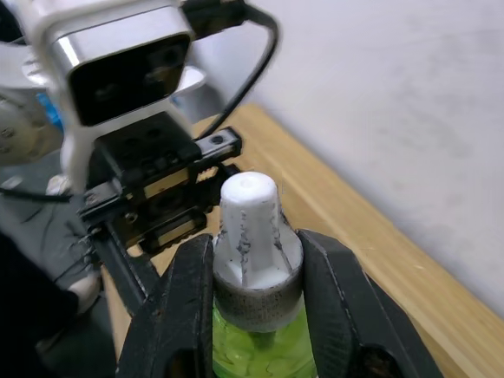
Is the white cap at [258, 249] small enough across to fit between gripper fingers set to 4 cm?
yes

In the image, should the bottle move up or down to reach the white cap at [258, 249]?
up

